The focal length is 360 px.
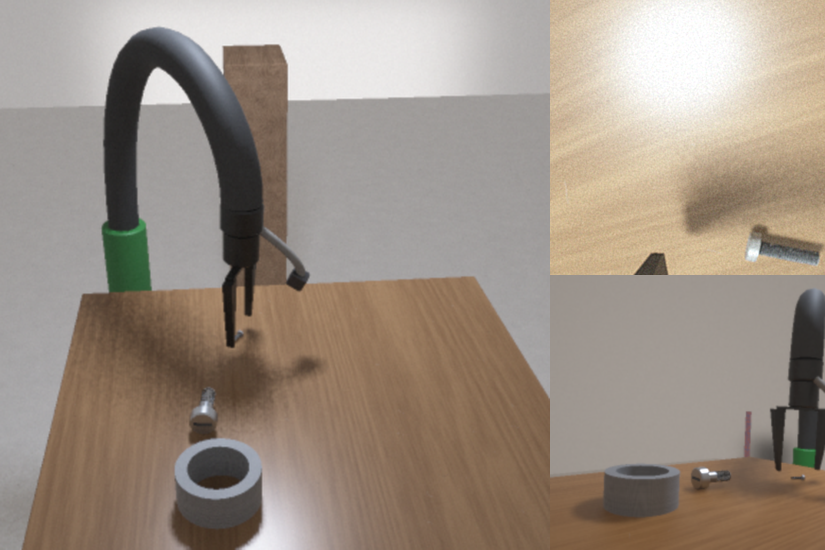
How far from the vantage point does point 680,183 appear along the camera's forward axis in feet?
0.439

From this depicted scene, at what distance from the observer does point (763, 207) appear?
0.130m

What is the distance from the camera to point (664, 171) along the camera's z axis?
133 mm

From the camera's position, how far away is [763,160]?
0.403ft

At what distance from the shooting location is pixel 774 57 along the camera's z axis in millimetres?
109

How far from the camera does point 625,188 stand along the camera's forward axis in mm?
140
